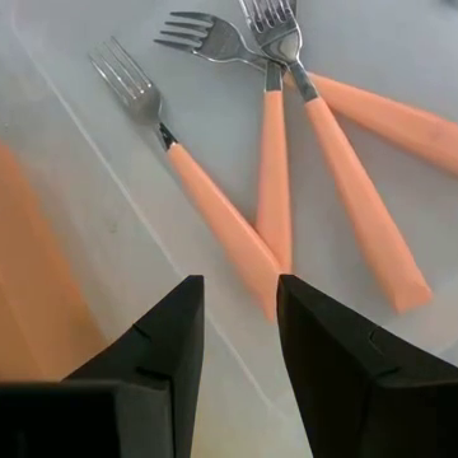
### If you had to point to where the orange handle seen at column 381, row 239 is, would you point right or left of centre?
right

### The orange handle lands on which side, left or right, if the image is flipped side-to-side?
left

